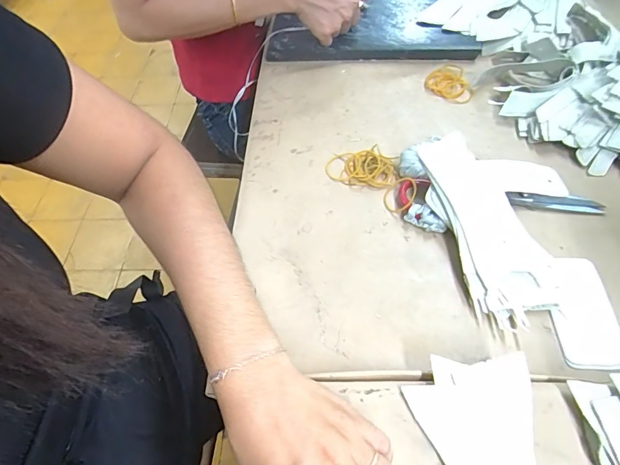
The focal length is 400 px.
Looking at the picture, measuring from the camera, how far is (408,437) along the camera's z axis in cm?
30.4

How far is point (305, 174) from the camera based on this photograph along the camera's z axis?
0.491 m

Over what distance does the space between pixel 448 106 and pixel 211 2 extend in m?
0.341

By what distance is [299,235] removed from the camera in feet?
1.461

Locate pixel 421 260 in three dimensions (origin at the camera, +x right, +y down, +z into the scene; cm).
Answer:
(11.6, 2.9, 41.8)

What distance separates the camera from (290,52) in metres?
0.600

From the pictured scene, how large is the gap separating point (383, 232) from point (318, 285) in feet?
0.314

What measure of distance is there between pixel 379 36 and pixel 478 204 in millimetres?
322

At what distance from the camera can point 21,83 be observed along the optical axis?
220mm

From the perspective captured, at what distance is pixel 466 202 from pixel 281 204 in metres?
0.201

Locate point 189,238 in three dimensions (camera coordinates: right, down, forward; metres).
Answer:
(-0.089, 0.004, 0.300)

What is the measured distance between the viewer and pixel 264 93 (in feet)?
1.885

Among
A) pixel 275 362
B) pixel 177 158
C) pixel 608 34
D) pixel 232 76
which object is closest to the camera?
pixel 275 362

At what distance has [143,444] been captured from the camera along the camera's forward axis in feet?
1.071

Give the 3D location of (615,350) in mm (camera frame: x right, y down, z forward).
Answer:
(269, 104, 356)

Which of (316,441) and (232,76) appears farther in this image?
(232,76)

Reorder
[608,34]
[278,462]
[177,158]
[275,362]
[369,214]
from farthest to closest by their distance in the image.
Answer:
[608,34] > [369,214] > [177,158] > [275,362] > [278,462]

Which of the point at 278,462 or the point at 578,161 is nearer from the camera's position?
the point at 278,462

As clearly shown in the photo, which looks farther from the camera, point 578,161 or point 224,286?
point 578,161

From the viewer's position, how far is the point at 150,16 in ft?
1.747

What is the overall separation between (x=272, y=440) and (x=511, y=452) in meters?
0.174

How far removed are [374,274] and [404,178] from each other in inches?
4.94

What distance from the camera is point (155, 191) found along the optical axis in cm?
30.9
